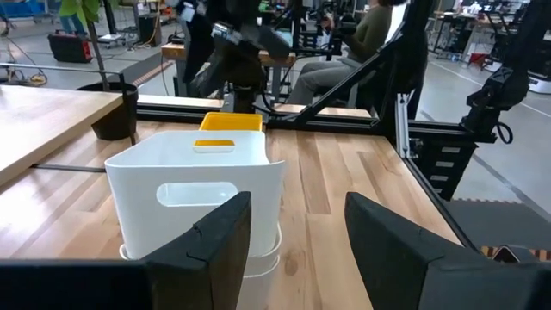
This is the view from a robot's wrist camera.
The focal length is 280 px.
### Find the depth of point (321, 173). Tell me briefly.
Point (321, 173) has a depth from the camera of 555 mm.

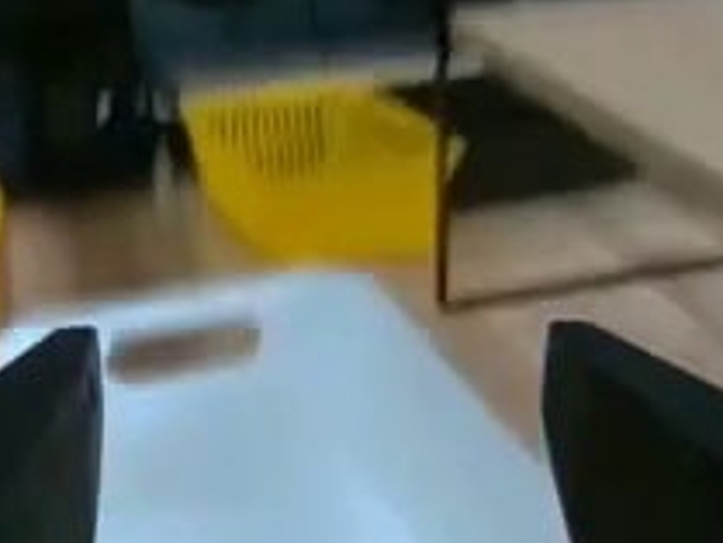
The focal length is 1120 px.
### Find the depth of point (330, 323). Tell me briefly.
Point (330, 323) has a depth from the camera of 417 mm.

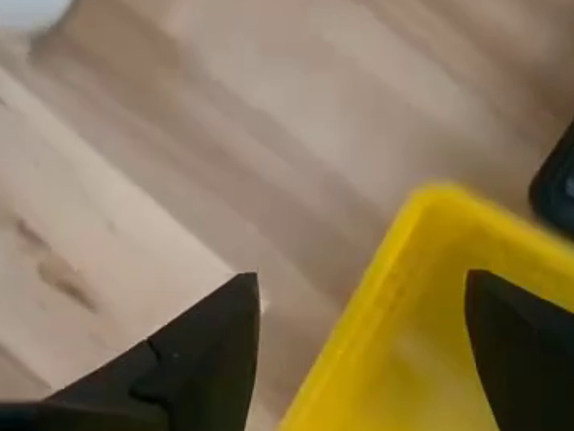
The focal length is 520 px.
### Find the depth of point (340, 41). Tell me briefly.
Point (340, 41) has a depth from the camera of 183 mm.

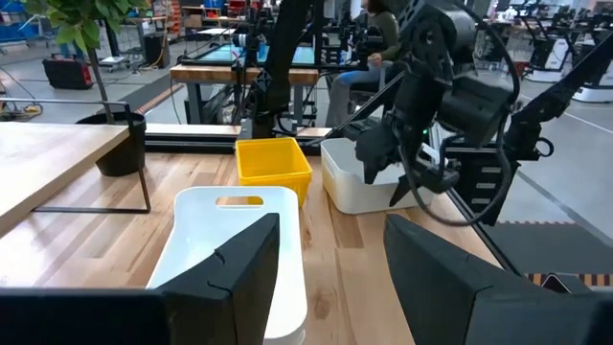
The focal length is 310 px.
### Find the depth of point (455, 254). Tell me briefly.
Point (455, 254) has a depth from the camera of 74 mm.

